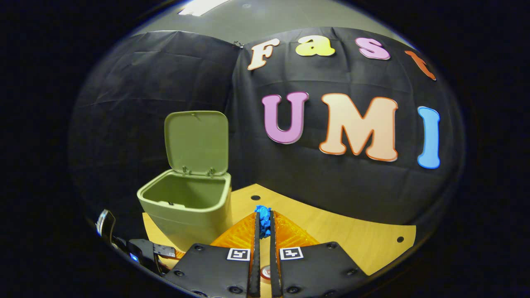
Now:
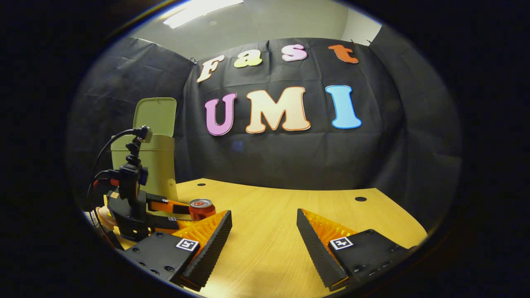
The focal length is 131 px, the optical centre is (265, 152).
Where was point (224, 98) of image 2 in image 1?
[290, 97]
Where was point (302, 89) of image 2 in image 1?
[394, 104]
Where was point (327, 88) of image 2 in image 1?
[419, 109]
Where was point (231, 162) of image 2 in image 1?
[294, 179]
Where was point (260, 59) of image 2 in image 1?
[331, 49]
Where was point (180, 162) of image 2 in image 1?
[232, 164]
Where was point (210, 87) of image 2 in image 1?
[268, 78]
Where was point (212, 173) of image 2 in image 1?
[267, 181]
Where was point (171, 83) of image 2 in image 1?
[216, 71]
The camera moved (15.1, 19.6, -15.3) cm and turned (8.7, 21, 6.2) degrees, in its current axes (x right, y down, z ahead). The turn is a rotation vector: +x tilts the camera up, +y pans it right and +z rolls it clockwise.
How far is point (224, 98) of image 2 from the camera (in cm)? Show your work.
In image 1: (290, 97)
Lens distortion: too large to triangulate
Estimated depth ≈ 83.8 cm
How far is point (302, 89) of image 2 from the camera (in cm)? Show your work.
In image 1: (394, 104)
Lens distortion: too large to triangulate
Estimated depth ≈ 65.5 cm
